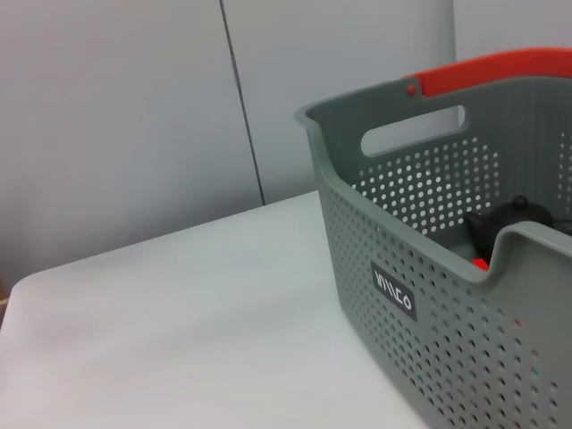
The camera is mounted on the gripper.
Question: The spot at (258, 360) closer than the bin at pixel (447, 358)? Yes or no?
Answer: no

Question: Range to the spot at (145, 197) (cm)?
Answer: 79.0 cm

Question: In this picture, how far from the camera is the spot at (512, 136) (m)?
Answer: 0.534 m

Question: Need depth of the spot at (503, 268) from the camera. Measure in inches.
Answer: 9.2 in

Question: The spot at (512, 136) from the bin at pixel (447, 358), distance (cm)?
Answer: 30.5 cm

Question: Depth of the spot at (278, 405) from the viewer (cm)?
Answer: 41.6 cm

